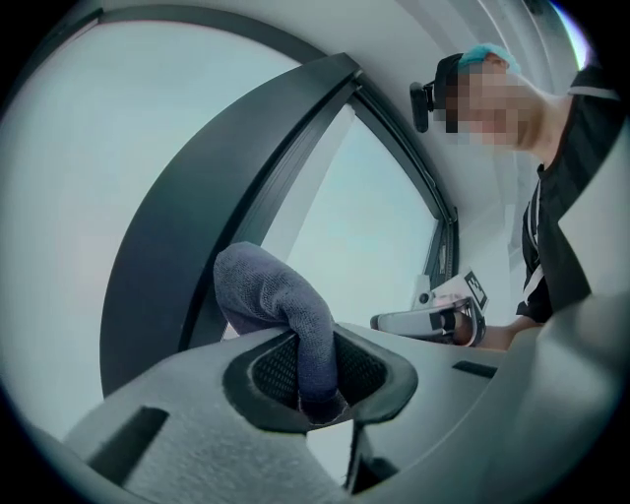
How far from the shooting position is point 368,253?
46.9cm

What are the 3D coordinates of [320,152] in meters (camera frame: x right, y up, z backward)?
(0.015, 0.269, -0.359)

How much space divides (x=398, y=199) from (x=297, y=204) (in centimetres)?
43.0

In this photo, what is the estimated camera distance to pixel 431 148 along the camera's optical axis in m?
0.461

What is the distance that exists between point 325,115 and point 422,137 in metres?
0.530

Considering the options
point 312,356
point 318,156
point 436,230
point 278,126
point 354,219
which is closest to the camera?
point 312,356

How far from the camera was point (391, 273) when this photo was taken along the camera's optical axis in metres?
0.537

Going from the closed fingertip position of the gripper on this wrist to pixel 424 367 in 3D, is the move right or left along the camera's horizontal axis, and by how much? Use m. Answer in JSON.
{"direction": "right", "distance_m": 0.037}

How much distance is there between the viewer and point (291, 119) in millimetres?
142

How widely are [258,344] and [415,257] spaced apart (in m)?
0.754

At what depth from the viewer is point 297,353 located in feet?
0.270

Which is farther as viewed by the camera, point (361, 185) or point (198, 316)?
point (361, 185)

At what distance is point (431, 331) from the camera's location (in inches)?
4.97

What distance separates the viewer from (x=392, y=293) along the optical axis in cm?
55.1

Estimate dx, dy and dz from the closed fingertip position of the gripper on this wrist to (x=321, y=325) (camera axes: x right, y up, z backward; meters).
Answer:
(-0.004, 0.009, 0.027)

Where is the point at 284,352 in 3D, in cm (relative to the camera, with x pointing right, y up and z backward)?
(-1.7, -5.7, -7.3)

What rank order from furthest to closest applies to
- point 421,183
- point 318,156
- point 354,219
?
point 421,183 > point 354,219 > point 318,156

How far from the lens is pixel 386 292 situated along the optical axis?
531 millimetres

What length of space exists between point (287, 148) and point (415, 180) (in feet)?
2.141

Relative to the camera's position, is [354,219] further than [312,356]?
Yes

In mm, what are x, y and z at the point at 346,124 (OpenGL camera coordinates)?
(104, 413, -391)

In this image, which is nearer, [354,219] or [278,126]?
[278,126]

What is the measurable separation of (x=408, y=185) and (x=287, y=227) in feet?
1.898

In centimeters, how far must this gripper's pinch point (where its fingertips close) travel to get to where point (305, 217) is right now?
28.3

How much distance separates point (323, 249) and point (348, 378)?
328 mm

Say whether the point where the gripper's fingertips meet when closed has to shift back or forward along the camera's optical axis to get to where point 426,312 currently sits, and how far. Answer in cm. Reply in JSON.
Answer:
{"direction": "forward", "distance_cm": 2.4}

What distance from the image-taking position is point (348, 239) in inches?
16.82
